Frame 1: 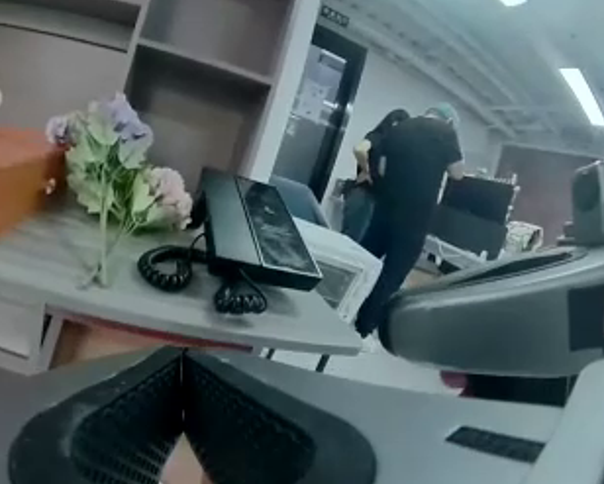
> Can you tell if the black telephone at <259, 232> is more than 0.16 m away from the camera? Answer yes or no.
Yes.
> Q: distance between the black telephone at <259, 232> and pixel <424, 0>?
3.12 m.
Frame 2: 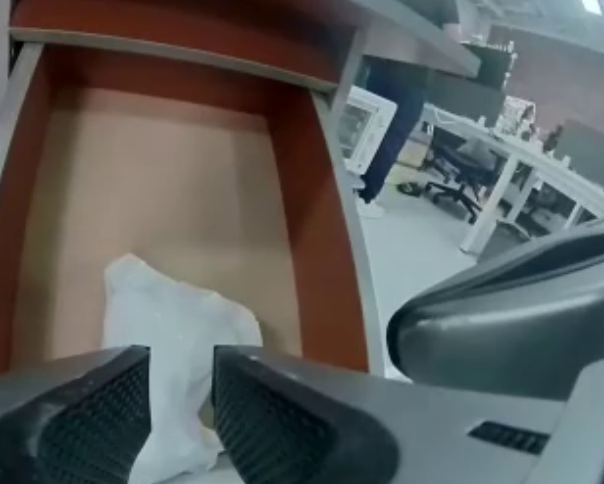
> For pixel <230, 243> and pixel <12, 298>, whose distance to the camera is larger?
Pixel <230, 243>.
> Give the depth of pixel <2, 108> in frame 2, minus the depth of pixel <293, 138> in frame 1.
-3.44 m.
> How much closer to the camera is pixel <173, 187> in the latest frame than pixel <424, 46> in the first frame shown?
3.16 m.
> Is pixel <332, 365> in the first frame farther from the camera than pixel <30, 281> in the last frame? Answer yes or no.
Yes.
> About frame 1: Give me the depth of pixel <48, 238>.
0.21 m.
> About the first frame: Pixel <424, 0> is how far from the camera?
2.29 m.
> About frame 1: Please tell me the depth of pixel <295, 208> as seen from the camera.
1.22 m.
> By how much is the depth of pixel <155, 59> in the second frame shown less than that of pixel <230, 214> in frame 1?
0.18 m.
